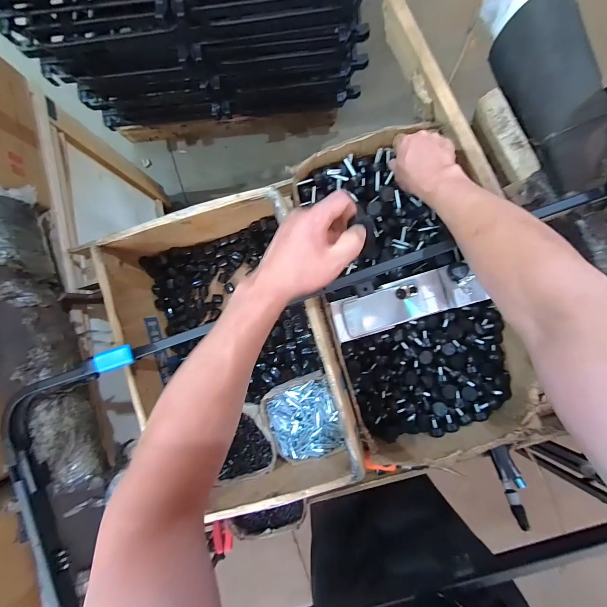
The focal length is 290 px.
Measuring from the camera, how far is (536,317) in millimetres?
275

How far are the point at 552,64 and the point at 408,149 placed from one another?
26.6 centimetres

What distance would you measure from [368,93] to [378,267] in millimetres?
1148

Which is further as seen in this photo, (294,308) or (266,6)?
(266,6)

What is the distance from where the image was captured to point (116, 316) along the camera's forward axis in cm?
49.8

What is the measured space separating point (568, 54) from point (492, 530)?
1.14m

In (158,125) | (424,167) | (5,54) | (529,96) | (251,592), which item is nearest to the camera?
(424,167)

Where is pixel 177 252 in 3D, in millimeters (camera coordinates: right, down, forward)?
(-275, -111, 631)

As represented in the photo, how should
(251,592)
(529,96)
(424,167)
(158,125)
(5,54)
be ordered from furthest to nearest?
(251,592)
(158,125)
(5,54)
(529,96)
(424,167)

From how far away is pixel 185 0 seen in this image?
76.7 centimetres

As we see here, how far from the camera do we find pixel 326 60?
102.0 centimetres

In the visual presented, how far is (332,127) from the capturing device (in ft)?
4.39

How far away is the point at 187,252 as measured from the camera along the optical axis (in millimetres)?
643

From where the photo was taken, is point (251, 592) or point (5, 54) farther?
point (251, 592)

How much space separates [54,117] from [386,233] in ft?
3.01

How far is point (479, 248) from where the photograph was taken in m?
0.35

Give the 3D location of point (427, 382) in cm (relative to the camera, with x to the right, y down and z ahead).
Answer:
(25.4, 16.2, 59.1)

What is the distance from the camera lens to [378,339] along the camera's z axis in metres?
0.59

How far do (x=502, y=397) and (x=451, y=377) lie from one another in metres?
0.10

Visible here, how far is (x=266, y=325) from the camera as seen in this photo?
0.32 metres

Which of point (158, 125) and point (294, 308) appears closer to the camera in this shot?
point (294, 308)

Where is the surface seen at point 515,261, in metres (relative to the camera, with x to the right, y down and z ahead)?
(0.218, -0.043, 0.296)

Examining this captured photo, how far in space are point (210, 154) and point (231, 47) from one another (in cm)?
50.4
